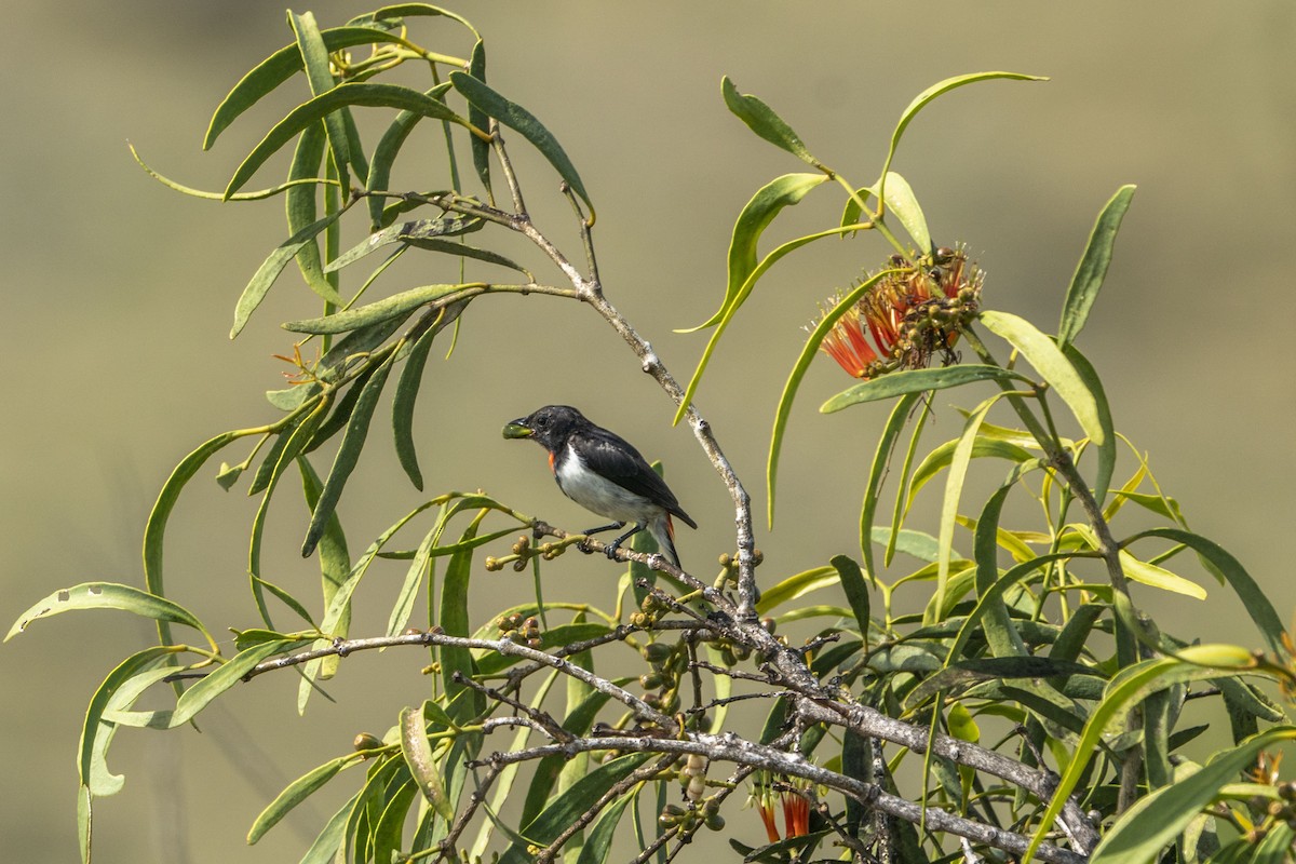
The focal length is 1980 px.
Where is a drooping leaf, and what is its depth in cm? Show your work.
Location: (332, 105)
Edges: (226, 188), (443, 103)
Size in the image = √((443 − 226)² + (188 − 103)²) = 233 px
Physical size ≈ 10.5 cm
Distance from the camera = focal length × physical size ÷ size in the image = 1980 × 10.5 ÷ 233 = 89.2 cm
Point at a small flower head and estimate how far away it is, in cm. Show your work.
Location: (906, 315)
Edges: (836, 361), (979, 268)
Size in the image = √((979 − 836)² + (361 − 268)²) = 171 px
Physical size ≈ 6.9 cm
Distance from the camera = focal length × physical size ÷ size in the image = 1980 × 6.9 ÷ 171 = 79.9 cm
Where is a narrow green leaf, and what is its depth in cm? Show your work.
Location: (795, 383)
Edges: (769, 524), (877, 274)
Size in the image = √((877 − 769)² + (524 − 274)²) = 272 px
Physical size ≈ 10.6 cm
Distance from the camera = focal length × physical size ÷ size in the image = 1980 × 10.6 ÷ 272 = 77.2 cm
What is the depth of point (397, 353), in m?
0.921
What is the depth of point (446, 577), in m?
0.934
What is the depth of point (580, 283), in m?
0.915
